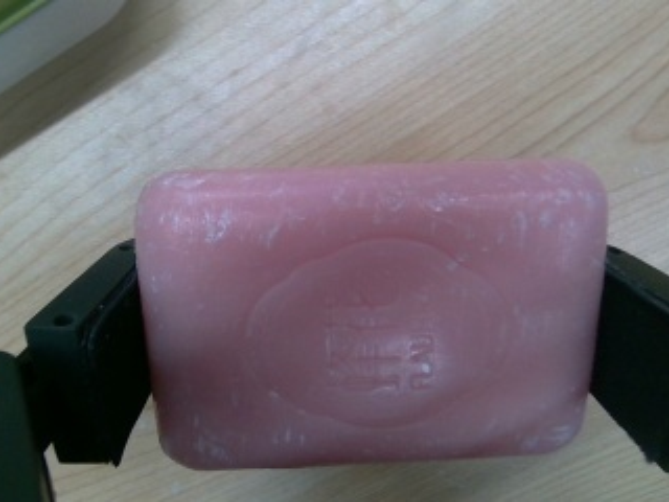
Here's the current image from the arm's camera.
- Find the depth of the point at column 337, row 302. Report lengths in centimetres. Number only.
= 6.5
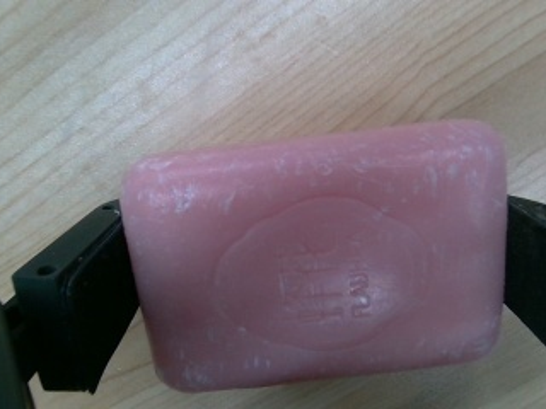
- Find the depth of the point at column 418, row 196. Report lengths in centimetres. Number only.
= 6.1
